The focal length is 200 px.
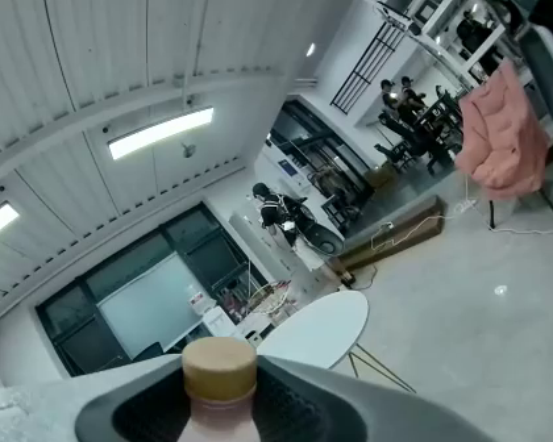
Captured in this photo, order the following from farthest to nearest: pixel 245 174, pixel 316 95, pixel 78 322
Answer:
pixel 316 95
pixel 245 174
pixel 78 322

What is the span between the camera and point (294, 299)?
9.250 feet

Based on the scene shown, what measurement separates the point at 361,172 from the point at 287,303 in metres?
5.786

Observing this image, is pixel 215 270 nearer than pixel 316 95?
Yes

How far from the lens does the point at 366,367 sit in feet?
3.906

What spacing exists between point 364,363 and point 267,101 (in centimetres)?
370.5

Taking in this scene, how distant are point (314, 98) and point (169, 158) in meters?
6.579

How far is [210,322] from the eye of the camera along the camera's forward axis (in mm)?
2293

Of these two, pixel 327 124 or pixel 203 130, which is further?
pixel 327 124

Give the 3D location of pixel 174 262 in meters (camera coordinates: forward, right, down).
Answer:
(3.096, -1.758, 0.692)

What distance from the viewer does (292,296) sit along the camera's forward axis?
9.282 feet

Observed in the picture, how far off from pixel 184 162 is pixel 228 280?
7.103ft

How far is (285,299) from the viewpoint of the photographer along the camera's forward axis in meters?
2.160

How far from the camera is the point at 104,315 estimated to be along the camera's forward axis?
2.158 m

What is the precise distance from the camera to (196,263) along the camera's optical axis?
3246mm

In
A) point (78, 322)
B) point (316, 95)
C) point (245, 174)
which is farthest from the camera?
point (316, 95)

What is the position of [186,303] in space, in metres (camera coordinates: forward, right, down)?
(2.848, -1.455, 1.344)

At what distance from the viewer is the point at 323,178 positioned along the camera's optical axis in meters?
5.202

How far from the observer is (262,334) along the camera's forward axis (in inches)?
109.50

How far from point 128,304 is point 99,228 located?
1357 mm

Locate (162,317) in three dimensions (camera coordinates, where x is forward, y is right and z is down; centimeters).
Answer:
(257.1, -177.9, 152.9)

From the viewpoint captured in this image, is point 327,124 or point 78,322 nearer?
point 78,322

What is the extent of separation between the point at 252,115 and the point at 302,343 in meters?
3.640
